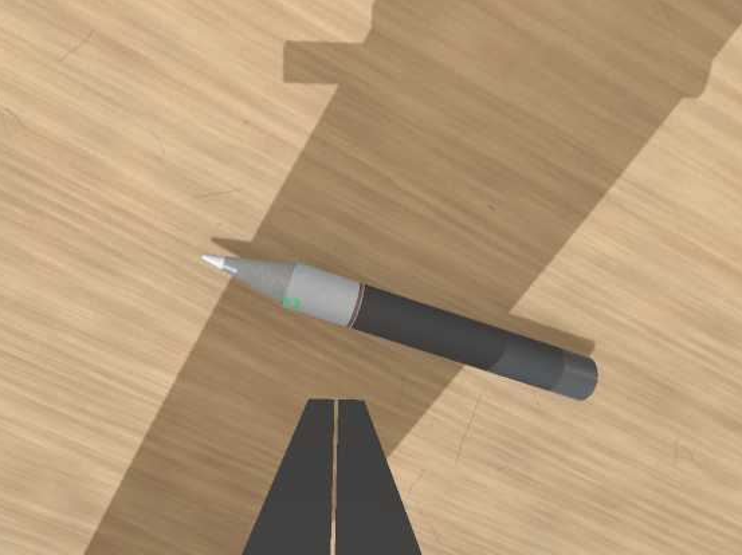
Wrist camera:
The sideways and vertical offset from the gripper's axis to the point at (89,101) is 8 cm to the left and 6 cm up.
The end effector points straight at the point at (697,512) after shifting 15 cm to the right and 11 cm down.
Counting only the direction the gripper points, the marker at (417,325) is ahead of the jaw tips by 6 cm.
